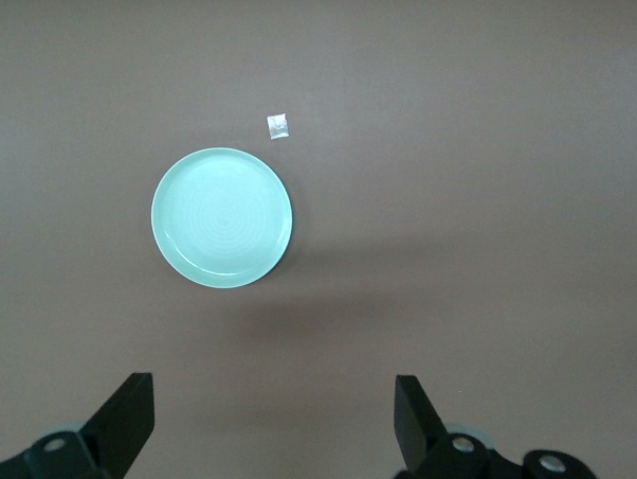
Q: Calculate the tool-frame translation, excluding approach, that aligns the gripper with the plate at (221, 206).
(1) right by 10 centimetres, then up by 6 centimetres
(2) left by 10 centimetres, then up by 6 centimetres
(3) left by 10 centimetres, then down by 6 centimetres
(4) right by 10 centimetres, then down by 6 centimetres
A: (2)
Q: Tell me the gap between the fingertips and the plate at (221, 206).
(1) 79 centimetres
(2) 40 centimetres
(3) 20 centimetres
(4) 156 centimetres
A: (2)
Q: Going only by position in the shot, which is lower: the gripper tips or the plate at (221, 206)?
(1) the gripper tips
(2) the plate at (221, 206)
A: (1)
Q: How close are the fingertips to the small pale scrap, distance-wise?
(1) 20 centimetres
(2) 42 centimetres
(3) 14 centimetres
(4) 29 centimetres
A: (2)
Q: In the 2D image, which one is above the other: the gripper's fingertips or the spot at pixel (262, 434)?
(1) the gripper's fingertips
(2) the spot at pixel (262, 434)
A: (1)
